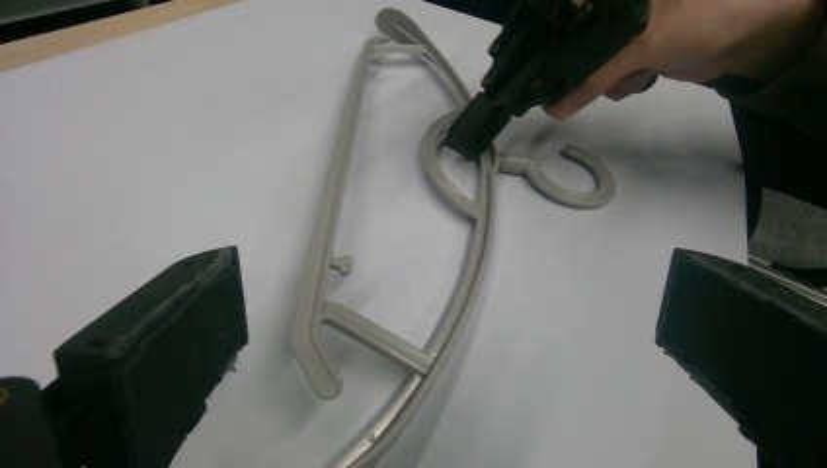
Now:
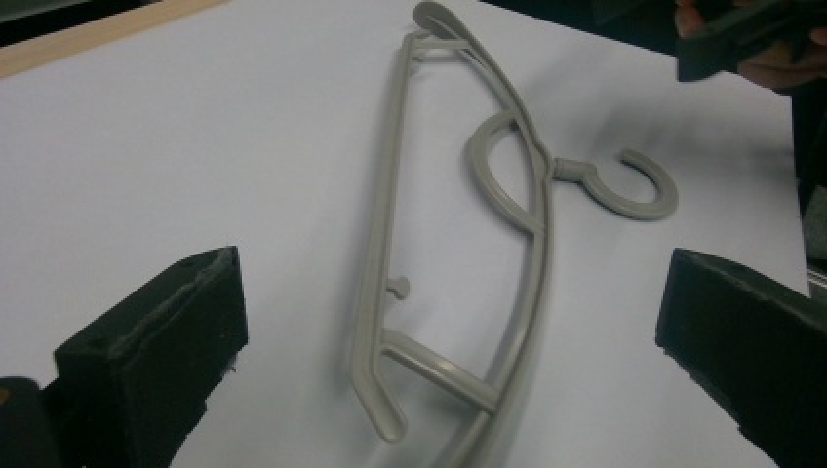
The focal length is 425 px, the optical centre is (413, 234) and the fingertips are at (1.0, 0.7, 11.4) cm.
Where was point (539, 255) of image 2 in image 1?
[480, 239]
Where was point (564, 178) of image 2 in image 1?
[510, 171]
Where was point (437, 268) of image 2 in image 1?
[384, 250]
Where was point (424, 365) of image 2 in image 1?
[362, 333]
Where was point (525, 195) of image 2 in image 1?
[471, 186]
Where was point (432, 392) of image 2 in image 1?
[372, 361]
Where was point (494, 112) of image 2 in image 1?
[447, 110]
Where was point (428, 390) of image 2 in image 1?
[369, 359]
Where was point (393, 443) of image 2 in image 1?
[328, 400]
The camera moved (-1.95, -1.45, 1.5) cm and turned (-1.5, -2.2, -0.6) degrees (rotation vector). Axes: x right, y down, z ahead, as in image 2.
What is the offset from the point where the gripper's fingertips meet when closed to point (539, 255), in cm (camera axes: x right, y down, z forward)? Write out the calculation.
Match in image 1: (480, 239)
Lens distortion: small
Without the rotation = (480, 239) rotated by (1.5, 2.2, 0.6) degrees = (497, 229)
Parallax in x = 497 - 539 = -42 px
Pixels from centre = 497 - 413 = 84 px
Depth = (focal length × move right - pixels from centre × move ahead) / parallax = (425 × (-1.95) - 84 × 1.5) / (-42) = (-828.75 - 126) / (-42) = -954.75 / (-42) = 22.7 cm
Right of the camera = (x - centre x) × depth / focal length = (539 - 413) × 22.7 / 425 = 6.7 cm
Down from the camera = (y - centre y) × depth / focal length = (255 - 234) × 22.7 / 425 = 1.1 cm
From the fingertips = (right, down, depth) - fingertips = (6.7, 1.1, 22.7) - (1.0, 0.7, 11.4) = (5.7, 0.4, 11.3) cm
Between the fingers? no
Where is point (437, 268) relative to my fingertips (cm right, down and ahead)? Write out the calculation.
Match in image 1: (384, 250)
Lens distortion: small
Without the rotation = (384, 250) rotated by (1.5, 2.2, 0.6) degrees = (400, 239)
Parallax in x = 400 - 437 = -37 px
Pixels from centre = 400 - 413 = -13 px
Depth = (focal length × move right - pixels from centre × move ahead) / parallax = (425 × (-1.95) - (-13) × 1.5) / (-37) = (-828.75 - (-19.5)) / (-37) = -809.25 / (-37) = 21.9 cm
Right of the camera = (x - centre x) × depth / focal length = (437 - 413) × 21.9 / 425 = 1.2 cm
Down from the camera = (y - centre y) × depth / focal length = (268 - 234) × 21.9 / 425 = 1.8 cm
From the fingertips = (right, down, depth) - fingertips = (1.2, 1.8, 21.9) - (1.0, 0.7, 11.4) = (0.2, 1.1, 10.5) cm
Between the fingers? no
